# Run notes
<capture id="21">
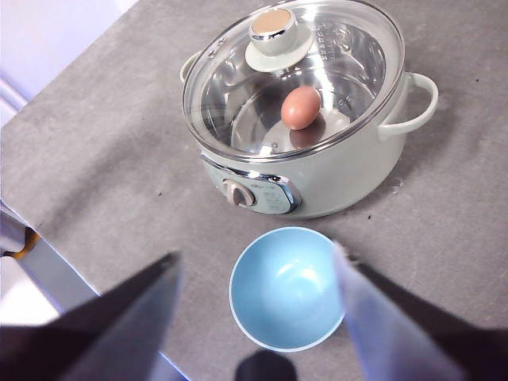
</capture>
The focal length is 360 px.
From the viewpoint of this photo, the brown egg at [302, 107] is 0.42 meters away.
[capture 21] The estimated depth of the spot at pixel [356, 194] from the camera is 0.38 meters.
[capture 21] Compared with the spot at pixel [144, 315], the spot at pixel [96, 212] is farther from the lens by 0.46 meters.
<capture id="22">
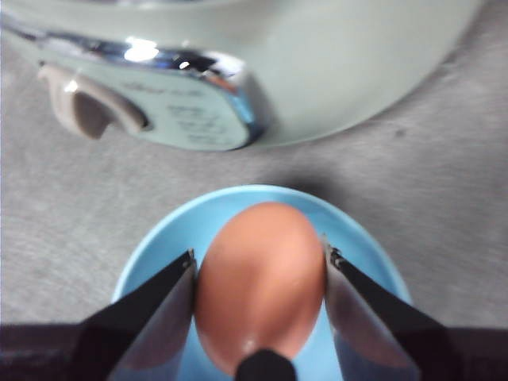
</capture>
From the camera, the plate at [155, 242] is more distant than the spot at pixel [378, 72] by 0.02 meters.
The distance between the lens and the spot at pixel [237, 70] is 0.10 meters.
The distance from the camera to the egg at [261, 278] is 0.10 meters.
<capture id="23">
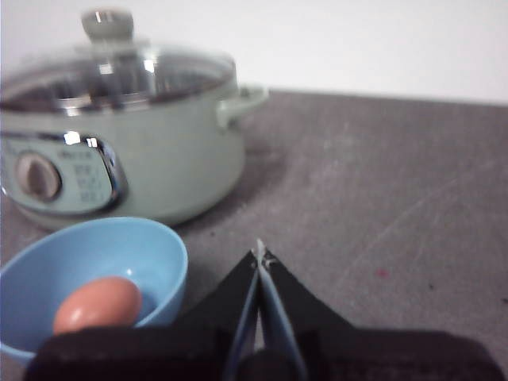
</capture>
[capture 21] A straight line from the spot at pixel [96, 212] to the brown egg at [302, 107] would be 0.35 meters long.
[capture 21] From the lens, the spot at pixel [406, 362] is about 0.08 meters away.
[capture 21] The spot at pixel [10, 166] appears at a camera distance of 0.68 meters.
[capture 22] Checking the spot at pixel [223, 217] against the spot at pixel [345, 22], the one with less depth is the spot at pixel [345, 22].
